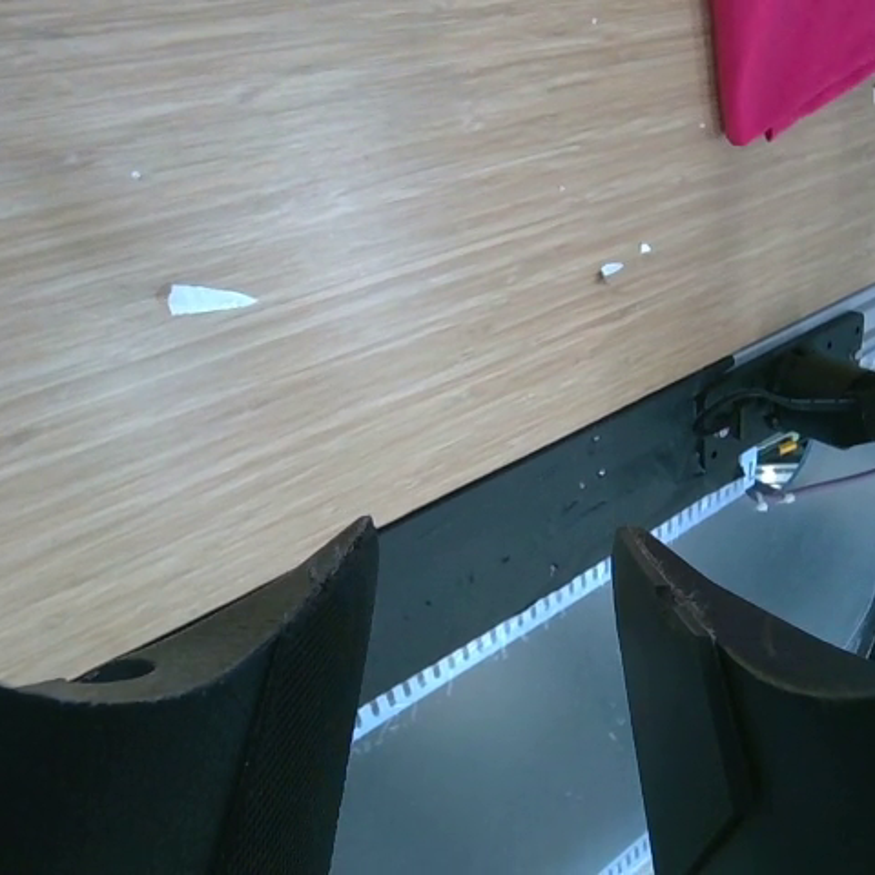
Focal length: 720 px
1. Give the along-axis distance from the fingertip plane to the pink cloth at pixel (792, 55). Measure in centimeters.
Still 35.0 centimeters.
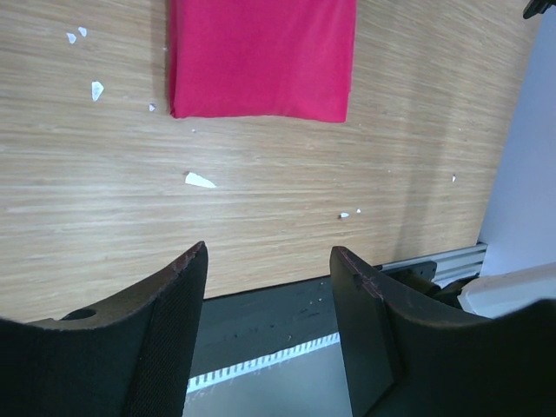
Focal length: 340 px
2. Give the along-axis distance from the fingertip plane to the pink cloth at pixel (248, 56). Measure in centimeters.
Still 25.6 centimeters.
